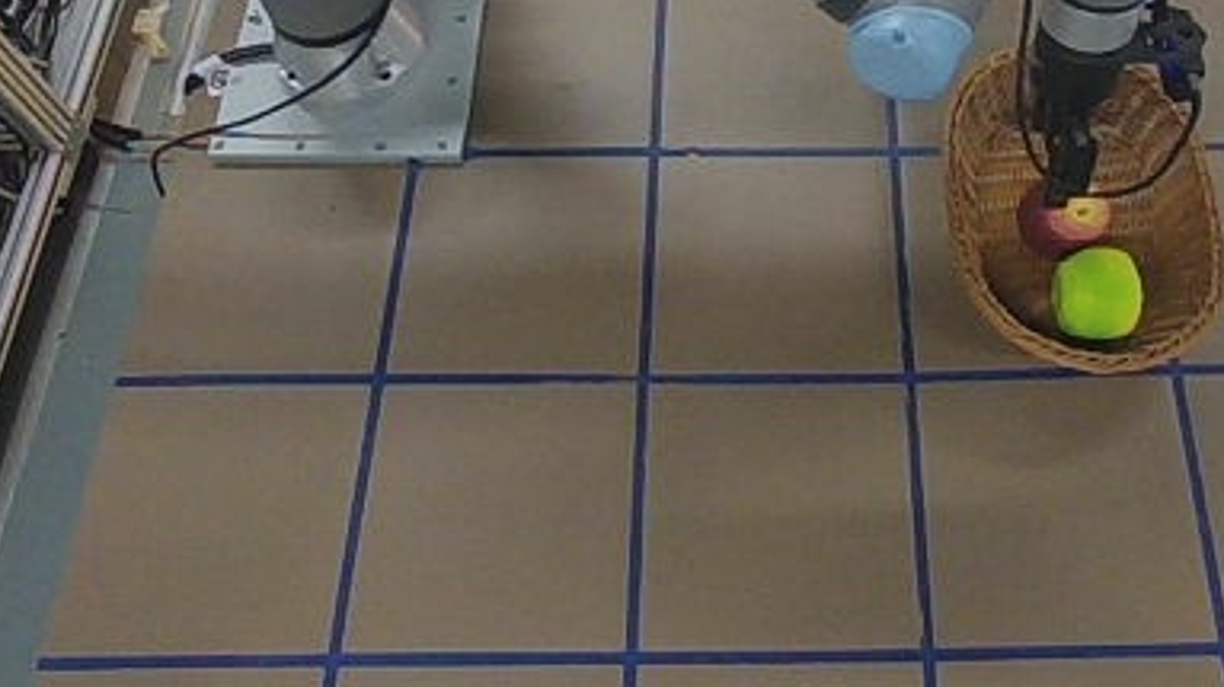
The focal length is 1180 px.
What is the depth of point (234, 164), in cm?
117.6
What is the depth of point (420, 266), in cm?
112.3
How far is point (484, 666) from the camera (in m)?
0.945
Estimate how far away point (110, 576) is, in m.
0.980
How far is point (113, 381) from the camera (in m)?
1.065
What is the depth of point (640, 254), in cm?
112.6
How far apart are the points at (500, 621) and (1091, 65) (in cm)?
64.9
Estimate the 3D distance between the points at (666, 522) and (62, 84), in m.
1.589
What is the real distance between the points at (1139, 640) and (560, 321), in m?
0.566
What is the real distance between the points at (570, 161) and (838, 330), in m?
0.322
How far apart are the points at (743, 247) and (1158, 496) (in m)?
0.432
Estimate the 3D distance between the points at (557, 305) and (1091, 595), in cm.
53.3
